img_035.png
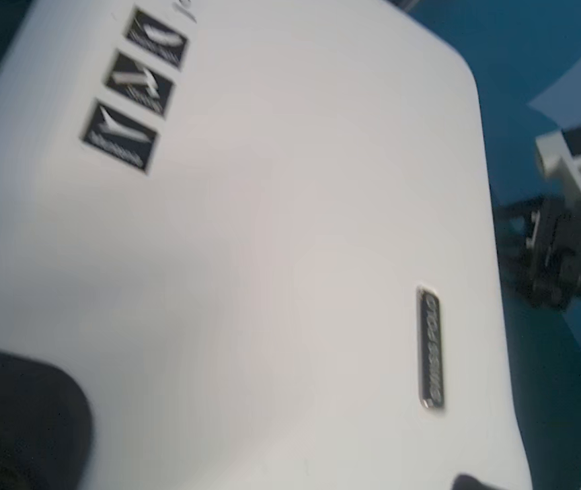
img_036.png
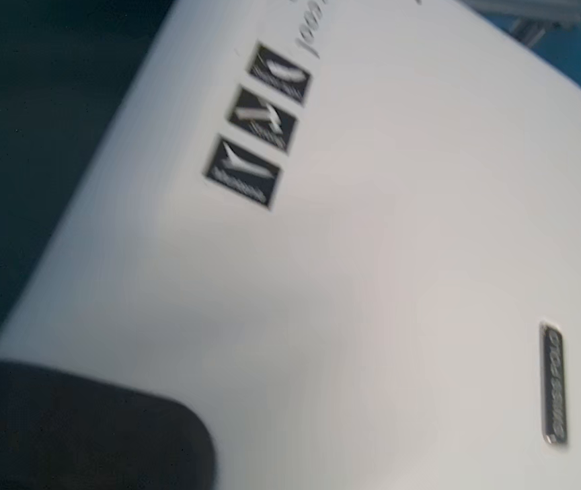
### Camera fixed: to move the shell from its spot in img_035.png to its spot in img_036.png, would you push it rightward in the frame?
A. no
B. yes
B. yes

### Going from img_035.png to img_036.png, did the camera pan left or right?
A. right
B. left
B. left

